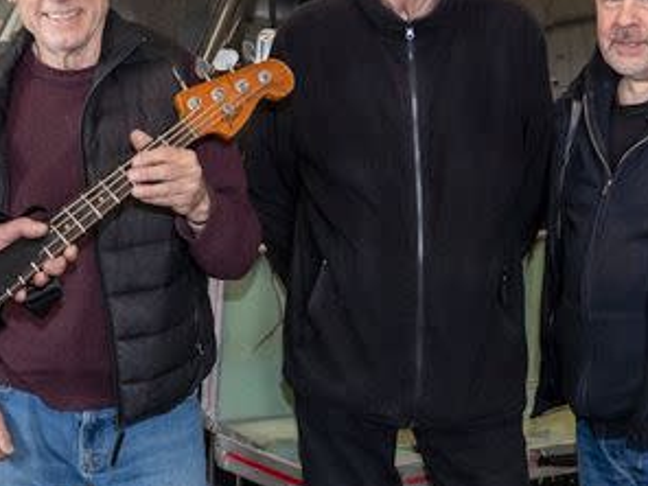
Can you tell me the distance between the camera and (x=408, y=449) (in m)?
3.83

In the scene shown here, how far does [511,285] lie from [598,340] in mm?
224

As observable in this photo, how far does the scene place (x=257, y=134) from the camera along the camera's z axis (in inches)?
119

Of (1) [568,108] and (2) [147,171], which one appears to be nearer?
(2) [147,171]

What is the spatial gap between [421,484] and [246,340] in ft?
2.90

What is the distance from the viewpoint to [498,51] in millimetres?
2882

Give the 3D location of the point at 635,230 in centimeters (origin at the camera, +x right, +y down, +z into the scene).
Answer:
(58, -2, 276)

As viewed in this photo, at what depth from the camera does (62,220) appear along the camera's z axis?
245 centimetres

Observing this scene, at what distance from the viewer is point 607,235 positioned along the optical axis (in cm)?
279

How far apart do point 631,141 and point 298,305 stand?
73cm

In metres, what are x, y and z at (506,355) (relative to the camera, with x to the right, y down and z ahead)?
(0.36, 0.23, 2.87)

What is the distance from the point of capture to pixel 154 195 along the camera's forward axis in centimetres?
245

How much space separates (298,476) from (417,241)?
964 millimetres

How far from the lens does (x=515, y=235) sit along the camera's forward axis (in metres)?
2.95

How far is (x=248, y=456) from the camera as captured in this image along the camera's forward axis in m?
3.69

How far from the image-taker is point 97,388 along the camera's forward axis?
2.66 m

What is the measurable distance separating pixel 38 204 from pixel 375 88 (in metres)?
0.71

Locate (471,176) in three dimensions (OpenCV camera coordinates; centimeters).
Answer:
(29, -13, 284)

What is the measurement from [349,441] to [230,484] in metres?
1.22
